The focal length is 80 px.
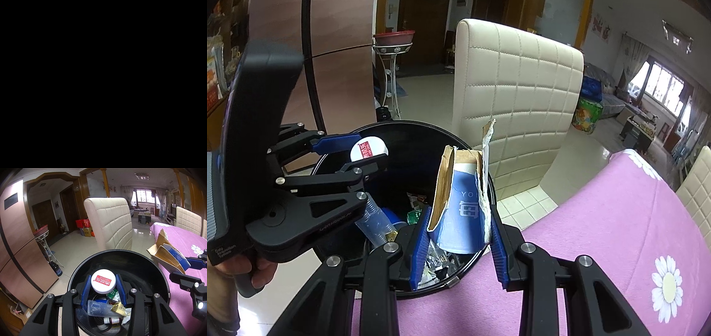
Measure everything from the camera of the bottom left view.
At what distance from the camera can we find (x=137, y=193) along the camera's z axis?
12.543 feet

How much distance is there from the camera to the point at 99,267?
0.220 metres

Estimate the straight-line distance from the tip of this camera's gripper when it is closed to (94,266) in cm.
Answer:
8.1

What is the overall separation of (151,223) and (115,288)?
343.3cm

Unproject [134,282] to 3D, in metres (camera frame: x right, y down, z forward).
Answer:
(0.101, 0.087, 0.236)

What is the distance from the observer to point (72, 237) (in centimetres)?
273.4

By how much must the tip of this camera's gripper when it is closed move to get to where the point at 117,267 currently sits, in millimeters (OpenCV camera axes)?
(45, 0, 110)

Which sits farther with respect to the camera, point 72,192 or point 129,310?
point 72,192

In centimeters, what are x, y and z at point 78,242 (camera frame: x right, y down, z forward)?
(-74.6, -41.3, 228.6)

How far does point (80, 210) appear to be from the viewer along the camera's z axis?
223.0 centimetres

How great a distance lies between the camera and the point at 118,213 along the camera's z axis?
383 millimetres

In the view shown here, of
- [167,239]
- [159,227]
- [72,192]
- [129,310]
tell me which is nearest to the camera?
[167,239]

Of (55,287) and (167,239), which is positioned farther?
(55,287)

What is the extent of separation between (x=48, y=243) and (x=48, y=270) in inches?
98.99

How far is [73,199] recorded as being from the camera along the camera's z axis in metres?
2.429

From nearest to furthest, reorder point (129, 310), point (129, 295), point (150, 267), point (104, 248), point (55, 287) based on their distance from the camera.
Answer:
point (129, 295) → point (150, 267) → point (129, 310) → point (104, 248) → point (55, 287)

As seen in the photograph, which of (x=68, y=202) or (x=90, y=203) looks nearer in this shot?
(x=90, y=203)

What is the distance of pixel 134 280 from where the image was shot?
9.27 inches

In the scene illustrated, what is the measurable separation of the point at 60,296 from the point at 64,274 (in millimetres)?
1416

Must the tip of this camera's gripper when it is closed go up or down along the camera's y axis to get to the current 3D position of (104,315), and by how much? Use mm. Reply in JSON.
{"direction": "down", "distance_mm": 150}

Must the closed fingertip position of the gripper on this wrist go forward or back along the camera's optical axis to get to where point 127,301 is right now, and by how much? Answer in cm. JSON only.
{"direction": "back", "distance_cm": 6.6}

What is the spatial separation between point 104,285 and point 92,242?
2042 mm

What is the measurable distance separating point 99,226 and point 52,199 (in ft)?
13.579

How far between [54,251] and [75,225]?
5.751ft

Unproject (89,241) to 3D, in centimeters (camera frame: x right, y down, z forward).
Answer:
(-40.0, -42.2, 220.5)

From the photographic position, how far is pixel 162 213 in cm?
339.3

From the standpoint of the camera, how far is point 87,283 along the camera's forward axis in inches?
3.70
